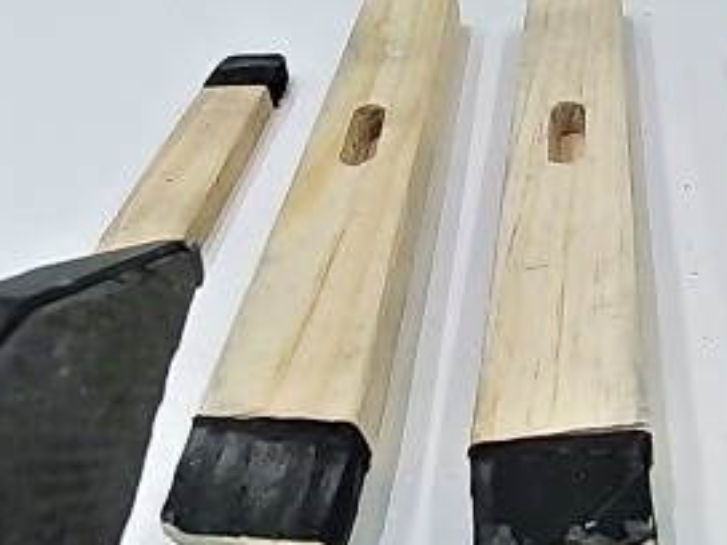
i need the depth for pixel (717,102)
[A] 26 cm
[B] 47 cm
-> [A]
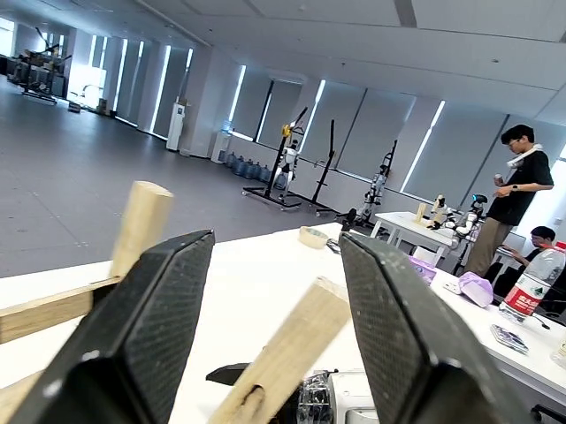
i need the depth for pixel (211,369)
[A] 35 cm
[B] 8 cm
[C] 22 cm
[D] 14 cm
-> [A]
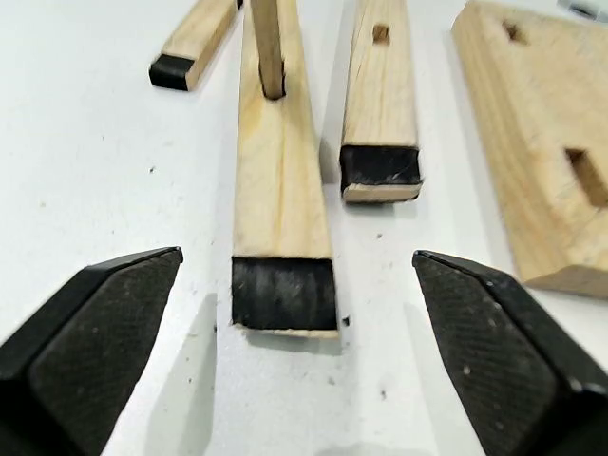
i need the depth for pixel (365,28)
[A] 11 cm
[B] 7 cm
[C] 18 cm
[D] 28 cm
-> [C]
